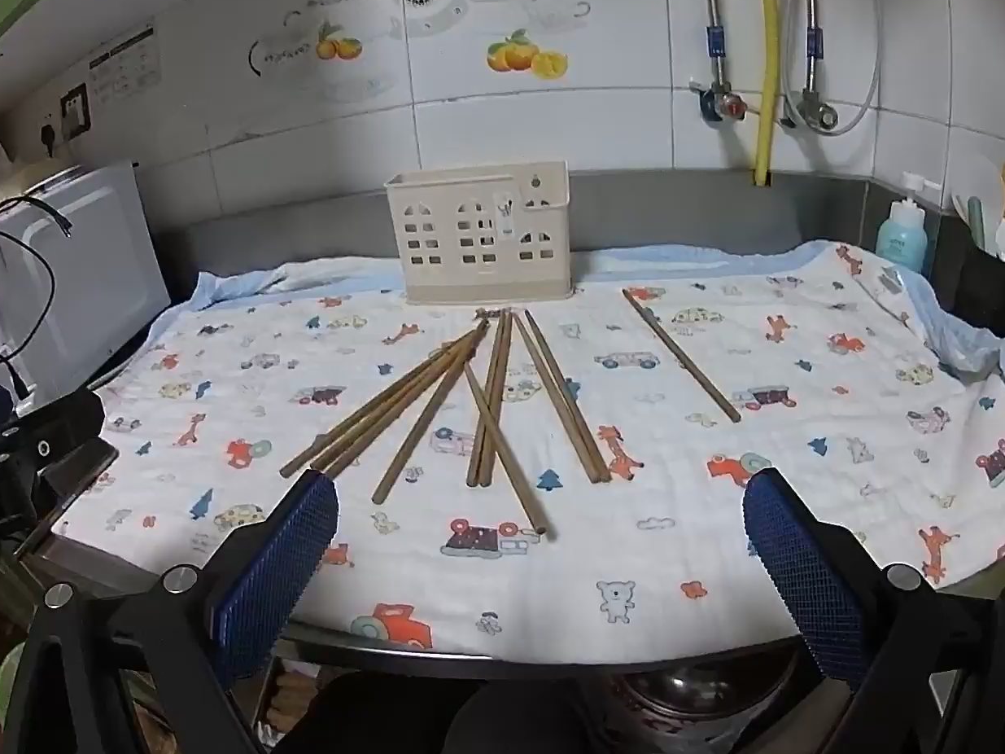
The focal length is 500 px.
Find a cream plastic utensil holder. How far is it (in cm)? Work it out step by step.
Location: (480, 233)
Endpoints: (397, 239), (567, 229)
Size in the image = sqrt((567 - 397)^2 + (239 - 229)^2) = 170 px
Real size: about 18.7 cm
Distance = focal length * real size / size in the image = 500 * 18.7 / 170 = 55.0 cm
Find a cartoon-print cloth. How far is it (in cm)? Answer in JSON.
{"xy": [932, 464], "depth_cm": 27.7}
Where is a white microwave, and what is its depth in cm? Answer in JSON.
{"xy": [110, 291], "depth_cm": 49.6}
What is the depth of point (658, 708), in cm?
48.4
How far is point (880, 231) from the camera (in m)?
0.502
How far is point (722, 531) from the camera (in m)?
0.267
